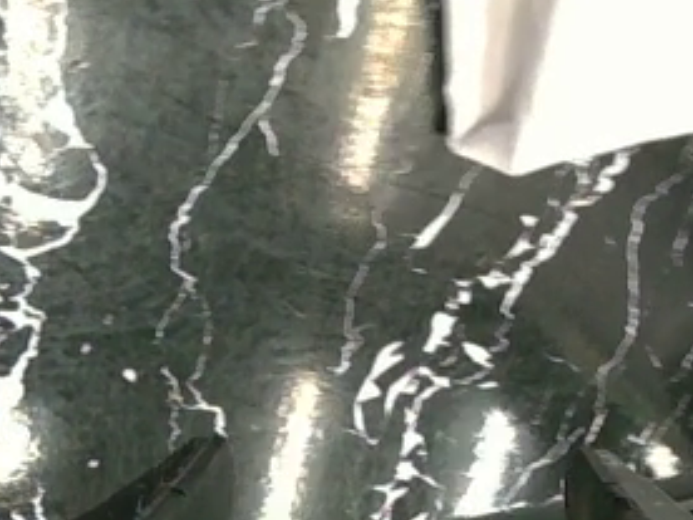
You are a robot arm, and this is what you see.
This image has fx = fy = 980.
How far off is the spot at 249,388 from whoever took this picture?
27.5 centimeters

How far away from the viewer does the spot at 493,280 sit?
29.4 centimeters

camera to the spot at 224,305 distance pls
25.7 centimeters

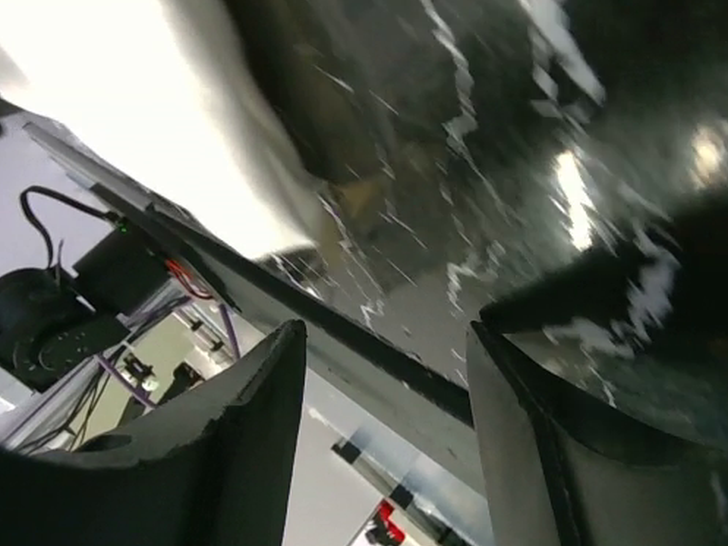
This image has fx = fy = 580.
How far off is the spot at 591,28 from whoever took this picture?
6.0 centimeters

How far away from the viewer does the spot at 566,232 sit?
9.1 centimeters

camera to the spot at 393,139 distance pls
10.7 centimeters

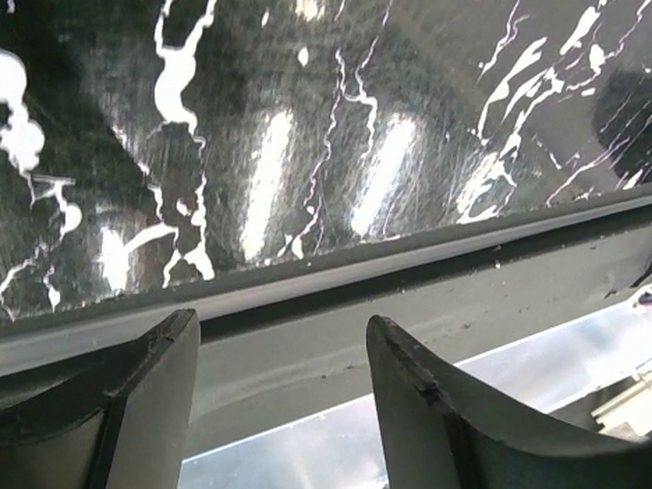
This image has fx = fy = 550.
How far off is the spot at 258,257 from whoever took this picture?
18.4 centimeters

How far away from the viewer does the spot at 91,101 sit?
11.1 centimeters

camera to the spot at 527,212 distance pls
26.2 centimeters

